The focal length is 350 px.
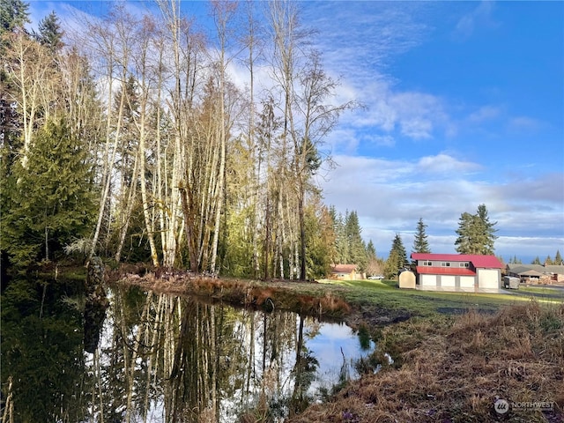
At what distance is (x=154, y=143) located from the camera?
19.6 metres

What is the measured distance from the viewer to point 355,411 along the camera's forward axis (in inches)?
142

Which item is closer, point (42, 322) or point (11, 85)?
point (42, 322)

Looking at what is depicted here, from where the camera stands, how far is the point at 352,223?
213ft

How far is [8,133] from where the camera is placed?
67.8 feet

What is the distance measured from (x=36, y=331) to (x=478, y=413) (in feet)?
26.9

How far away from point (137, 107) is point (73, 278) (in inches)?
456

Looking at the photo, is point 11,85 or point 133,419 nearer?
point 133,419

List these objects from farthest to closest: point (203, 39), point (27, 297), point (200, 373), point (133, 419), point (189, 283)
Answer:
point (203, 39)
point (189, 283)
point (27, 297)
point (200, 373)
point (133, 419)

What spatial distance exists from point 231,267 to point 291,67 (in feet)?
36.3

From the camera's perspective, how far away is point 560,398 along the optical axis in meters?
3.09

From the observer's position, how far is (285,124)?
53.6 feet

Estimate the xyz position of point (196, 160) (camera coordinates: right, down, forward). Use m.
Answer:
(-4.92, -2.90, 19.91)

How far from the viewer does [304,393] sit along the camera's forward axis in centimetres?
465

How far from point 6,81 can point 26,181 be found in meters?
7.69

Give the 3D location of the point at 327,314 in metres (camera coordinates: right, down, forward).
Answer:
(1.35, 3.05, 10.33)

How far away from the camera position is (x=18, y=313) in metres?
8.94

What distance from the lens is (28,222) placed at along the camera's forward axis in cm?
1602

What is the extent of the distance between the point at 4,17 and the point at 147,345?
982 inches

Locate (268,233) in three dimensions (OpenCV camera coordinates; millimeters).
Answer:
(-662, 1089, 16859)

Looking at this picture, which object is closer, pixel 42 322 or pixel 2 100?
pixel 42 322

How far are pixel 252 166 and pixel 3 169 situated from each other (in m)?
12.4

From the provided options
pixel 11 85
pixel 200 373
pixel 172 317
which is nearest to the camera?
pixel 200 373
